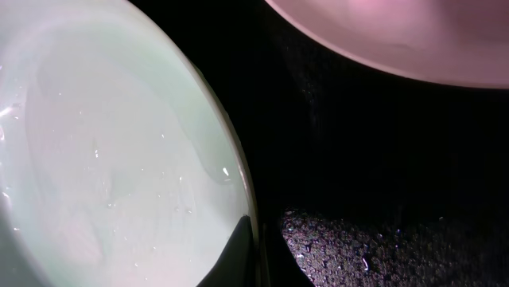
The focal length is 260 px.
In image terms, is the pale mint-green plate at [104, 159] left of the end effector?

Yes

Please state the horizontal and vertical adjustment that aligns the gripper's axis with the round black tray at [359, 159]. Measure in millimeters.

right: 42, up: 23

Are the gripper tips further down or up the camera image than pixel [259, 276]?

Up

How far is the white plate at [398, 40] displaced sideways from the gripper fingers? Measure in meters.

right: 0.050

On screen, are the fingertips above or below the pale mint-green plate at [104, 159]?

Below

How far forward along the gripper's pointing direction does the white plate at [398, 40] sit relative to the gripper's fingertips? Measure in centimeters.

2.2

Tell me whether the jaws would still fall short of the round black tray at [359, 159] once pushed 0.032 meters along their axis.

No

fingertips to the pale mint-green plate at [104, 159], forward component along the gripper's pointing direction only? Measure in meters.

0.046

